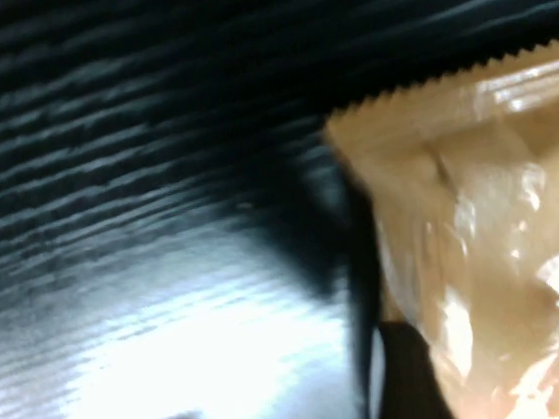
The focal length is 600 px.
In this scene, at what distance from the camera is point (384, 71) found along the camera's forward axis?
0.13 m

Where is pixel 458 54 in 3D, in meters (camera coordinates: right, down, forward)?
(0.037, -0.032, 0.127)

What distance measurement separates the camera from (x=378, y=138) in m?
0.12

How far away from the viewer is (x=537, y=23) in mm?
128

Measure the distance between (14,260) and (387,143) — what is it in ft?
0.27

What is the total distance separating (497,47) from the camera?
0.420ft

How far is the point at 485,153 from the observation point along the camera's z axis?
11.4 centimetres

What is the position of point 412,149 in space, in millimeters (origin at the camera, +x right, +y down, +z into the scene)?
(25, -11, 114)

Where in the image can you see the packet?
(474, 220)

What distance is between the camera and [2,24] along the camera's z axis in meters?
0.11

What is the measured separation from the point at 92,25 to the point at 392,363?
0.08 m

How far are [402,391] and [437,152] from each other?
48 millimetres

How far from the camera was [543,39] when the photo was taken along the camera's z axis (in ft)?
0.42

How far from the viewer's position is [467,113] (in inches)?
4.49
